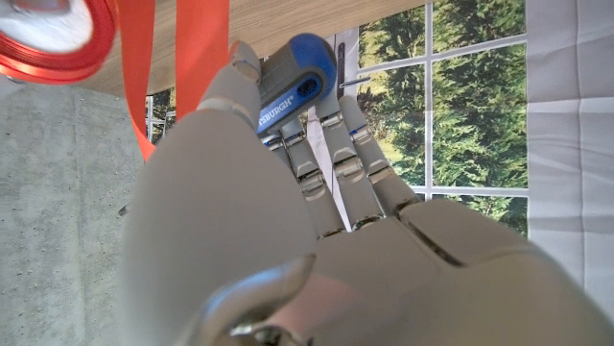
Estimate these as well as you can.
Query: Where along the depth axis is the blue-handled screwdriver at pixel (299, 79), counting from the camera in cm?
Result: approx. 10.8 centimeters
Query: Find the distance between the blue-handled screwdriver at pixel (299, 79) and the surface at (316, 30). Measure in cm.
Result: approx. 37.7 centimeters
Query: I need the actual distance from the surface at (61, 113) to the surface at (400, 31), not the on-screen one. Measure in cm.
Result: approx. 91.4 centimeters
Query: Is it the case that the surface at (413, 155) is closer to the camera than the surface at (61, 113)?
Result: yes
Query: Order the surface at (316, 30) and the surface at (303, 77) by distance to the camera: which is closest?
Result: the surface at (303, 77)
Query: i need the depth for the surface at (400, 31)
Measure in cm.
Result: approx. 37.1 centimeters
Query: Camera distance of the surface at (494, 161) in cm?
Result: approx. 31.0 centimeters
